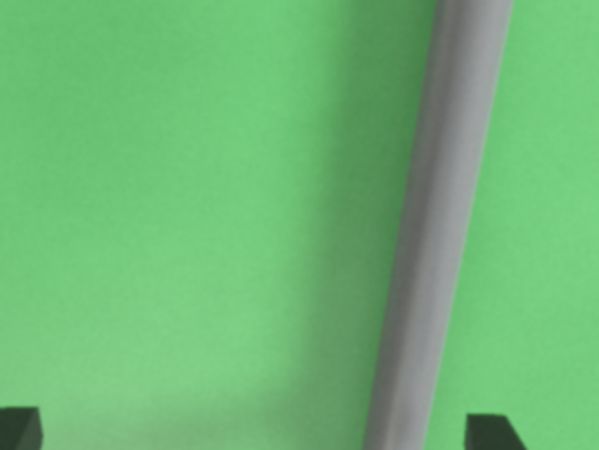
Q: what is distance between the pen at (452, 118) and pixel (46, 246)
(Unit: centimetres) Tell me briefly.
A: About 4.8 centimetres apart.
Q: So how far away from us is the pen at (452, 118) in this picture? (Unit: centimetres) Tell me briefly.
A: I'd say 9.8 centimetres.
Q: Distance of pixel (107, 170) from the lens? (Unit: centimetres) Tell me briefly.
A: Close to 11.1 centimetres.
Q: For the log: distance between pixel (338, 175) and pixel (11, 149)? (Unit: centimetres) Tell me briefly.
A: It's about 3.4 centimetres.
